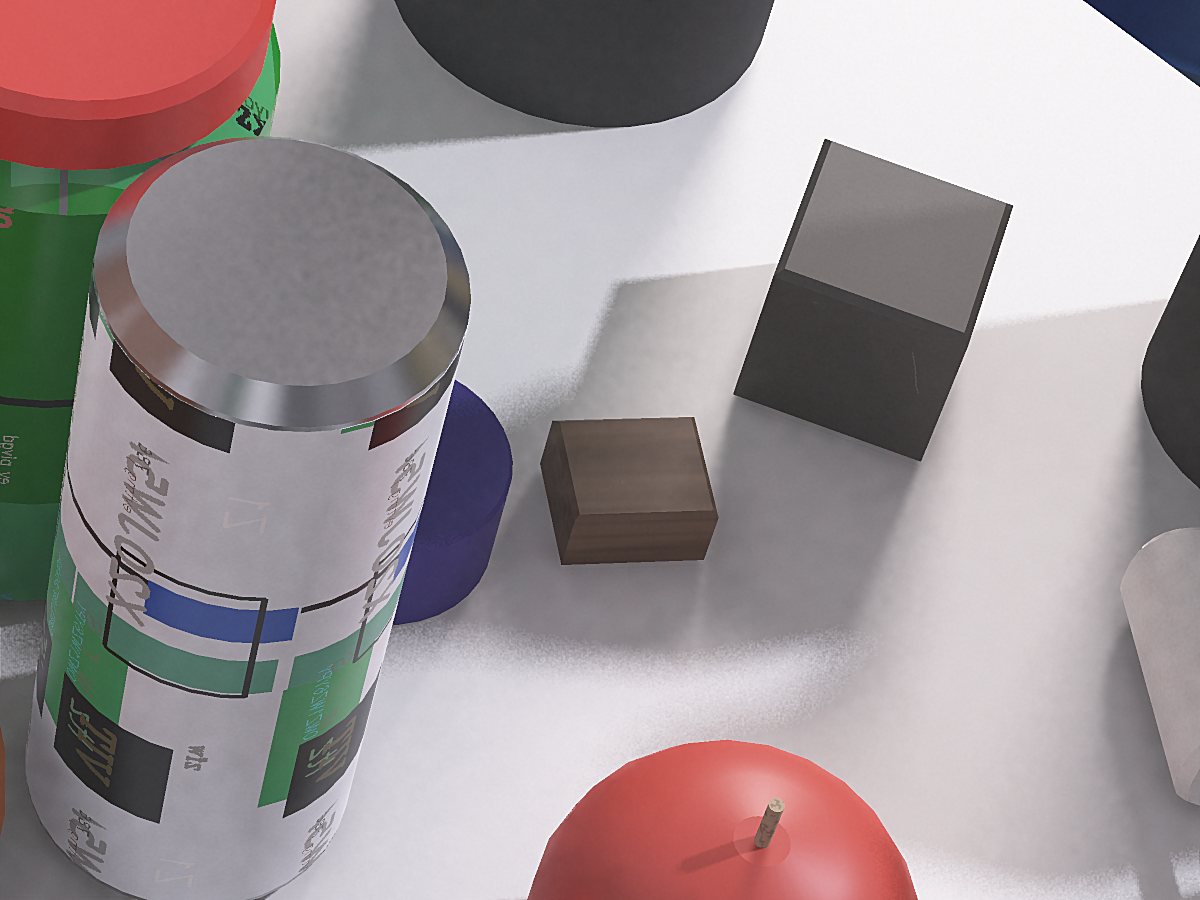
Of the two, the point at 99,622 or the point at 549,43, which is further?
the point at 549,43

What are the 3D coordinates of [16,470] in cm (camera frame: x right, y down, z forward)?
(-9.3, 0.3, 64.6)

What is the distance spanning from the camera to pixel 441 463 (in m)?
0.687

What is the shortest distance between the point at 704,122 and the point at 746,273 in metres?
0.038

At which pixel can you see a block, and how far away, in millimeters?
[628, 490], 702 millimeters

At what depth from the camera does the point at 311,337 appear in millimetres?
554

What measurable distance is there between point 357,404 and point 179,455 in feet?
0.088

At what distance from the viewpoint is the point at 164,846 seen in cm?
63.2

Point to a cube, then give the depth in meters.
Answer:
(873, 300), 0.710 meters

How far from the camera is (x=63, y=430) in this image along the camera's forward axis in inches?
25.17

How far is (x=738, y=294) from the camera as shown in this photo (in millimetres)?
754

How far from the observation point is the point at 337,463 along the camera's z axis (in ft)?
1.831

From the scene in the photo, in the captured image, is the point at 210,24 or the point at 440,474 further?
the point at 440,474

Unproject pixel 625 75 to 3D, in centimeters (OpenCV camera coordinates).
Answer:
(0.5, -7.1, 76.3)

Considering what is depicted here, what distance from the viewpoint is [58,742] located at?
0.630 metres

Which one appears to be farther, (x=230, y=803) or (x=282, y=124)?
(x=282, y=124)

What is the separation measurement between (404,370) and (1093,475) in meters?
0.222

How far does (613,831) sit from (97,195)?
124 mm

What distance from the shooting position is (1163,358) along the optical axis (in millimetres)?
747
